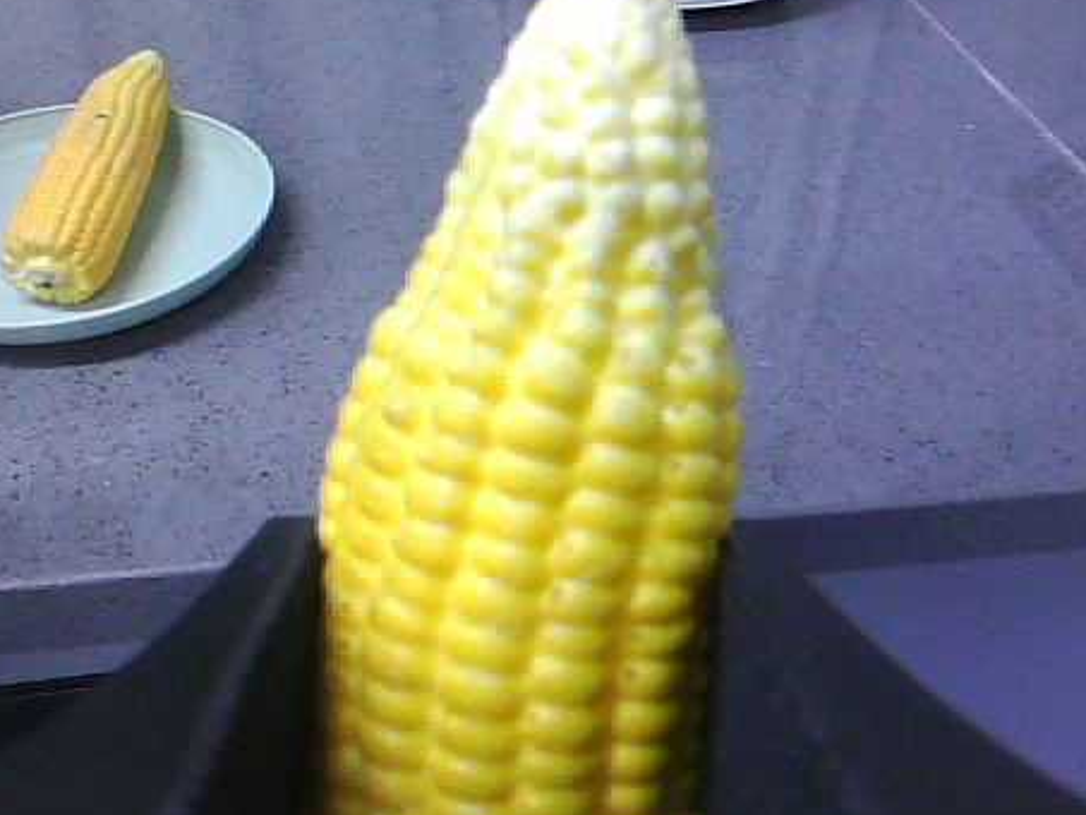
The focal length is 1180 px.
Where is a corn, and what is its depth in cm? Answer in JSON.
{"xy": [80, 202], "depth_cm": 55.8}
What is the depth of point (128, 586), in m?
0.440
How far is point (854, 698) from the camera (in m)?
0.084
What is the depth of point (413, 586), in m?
0.102
